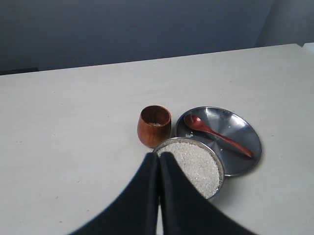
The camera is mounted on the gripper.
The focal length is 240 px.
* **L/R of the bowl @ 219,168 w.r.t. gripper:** right
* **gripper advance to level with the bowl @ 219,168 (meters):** 0.284
